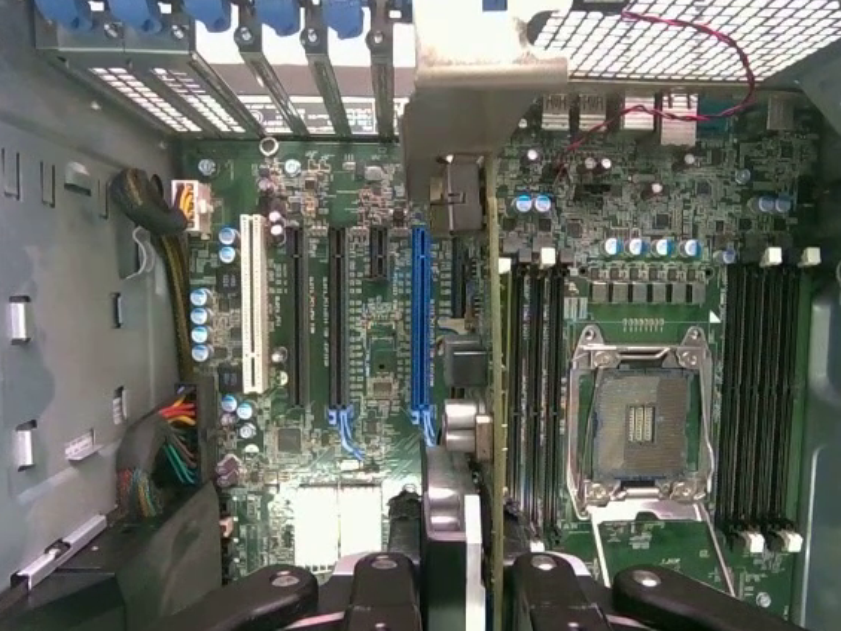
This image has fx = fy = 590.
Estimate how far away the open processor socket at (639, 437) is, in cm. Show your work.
Real size: about 8.0 cm
Endpoints: (638, 346), (640, 500)
Apparent size = sqrt((640 - 638)^2 + (500 - 346)^2) = 154 px
Distance = focal length * real size / apparent size = 590 * 8.0 / 154 = 30.6 cm
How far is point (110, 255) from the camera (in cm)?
22.9
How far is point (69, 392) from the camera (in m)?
0.200
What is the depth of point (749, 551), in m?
0.296
